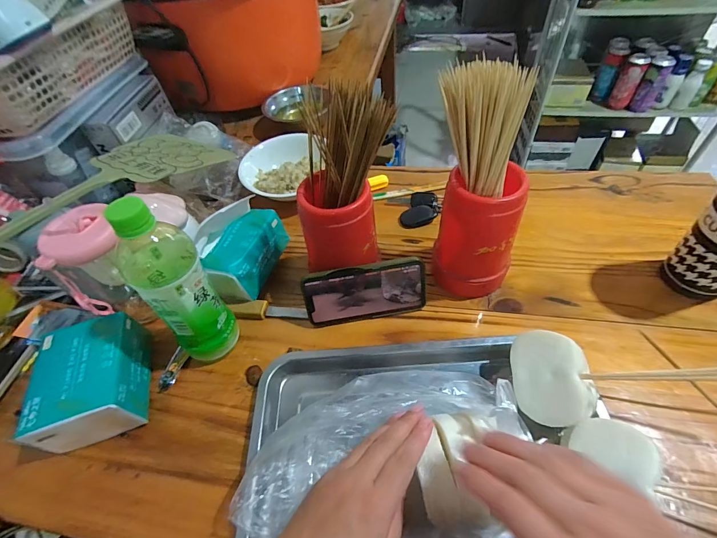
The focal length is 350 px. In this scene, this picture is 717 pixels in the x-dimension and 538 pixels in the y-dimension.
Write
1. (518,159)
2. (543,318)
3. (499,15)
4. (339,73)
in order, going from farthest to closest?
(499,15), (518,159), (339,73), (543,318)

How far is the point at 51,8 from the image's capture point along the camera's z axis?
16.96 inches

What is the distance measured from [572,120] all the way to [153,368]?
1.556m

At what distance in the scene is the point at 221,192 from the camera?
54.8 centimetres

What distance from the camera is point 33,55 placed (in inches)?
16.51

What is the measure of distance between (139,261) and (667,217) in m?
0.686

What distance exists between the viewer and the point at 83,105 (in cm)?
50.7

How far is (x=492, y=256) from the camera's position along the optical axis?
1.333ft

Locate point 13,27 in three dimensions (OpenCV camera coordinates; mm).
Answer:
(-382, -268, 386)

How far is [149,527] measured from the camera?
1.090ft

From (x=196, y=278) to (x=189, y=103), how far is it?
589 millimetres

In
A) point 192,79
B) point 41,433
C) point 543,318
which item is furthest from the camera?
point 192,79

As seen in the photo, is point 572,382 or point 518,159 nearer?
point 572,382

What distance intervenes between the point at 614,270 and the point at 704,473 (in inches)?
9.10

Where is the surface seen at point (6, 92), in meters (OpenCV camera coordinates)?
(-0.401, -0.202, 0.397)

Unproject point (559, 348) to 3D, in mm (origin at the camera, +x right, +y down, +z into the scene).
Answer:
(186, 73, 322)

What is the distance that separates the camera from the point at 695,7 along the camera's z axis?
1036mm

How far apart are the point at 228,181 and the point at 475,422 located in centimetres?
48.7

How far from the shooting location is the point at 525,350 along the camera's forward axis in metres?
0.339

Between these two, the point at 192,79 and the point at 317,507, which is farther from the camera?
the point at 192,79

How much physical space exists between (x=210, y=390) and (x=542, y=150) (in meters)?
1.458

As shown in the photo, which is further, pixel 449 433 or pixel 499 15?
pixel 499 15

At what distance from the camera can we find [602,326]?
1.325 feet
